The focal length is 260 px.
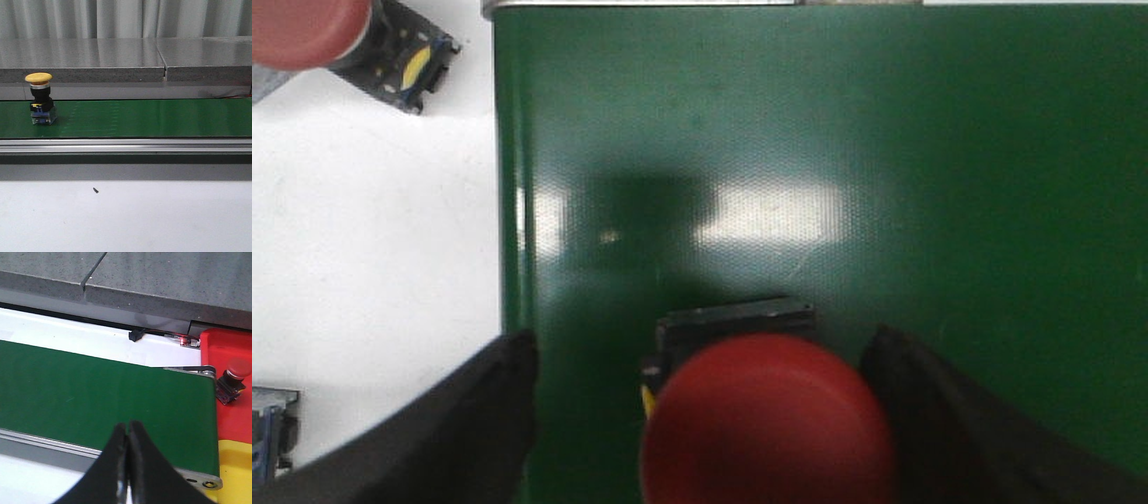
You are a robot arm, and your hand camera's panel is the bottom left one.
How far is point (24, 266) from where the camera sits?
0.530 metres

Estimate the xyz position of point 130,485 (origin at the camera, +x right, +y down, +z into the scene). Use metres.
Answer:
(0.002, 0.039, 0.095)

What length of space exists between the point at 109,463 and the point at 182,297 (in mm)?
455

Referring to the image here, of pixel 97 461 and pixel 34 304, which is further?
pixel 34 304

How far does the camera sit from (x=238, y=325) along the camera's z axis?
491 millimetres

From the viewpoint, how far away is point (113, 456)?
0.084m

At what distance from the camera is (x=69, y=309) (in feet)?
1.858

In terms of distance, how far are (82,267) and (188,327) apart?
257mm

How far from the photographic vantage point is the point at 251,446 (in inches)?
13.95

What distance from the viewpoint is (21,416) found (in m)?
0.321

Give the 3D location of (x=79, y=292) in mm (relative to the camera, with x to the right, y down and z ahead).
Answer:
(-92, -169, 509)

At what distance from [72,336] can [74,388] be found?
0.214m

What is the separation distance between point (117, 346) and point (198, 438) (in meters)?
0.273

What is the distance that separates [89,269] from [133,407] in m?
0.342

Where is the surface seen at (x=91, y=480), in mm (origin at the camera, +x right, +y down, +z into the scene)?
(-9, 28, 72)

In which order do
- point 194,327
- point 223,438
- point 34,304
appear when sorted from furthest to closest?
point 34,304 → point 194,327 → point 223,438

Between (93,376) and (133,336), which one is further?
(133,336)

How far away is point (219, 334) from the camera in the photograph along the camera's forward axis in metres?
0.521

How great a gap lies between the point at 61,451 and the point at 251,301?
431mm

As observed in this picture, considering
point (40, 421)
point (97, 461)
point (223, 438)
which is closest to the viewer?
point (97, 461)

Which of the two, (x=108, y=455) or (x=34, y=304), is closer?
(x=108, y=455)

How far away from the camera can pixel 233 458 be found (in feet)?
1.177

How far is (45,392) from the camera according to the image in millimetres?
348
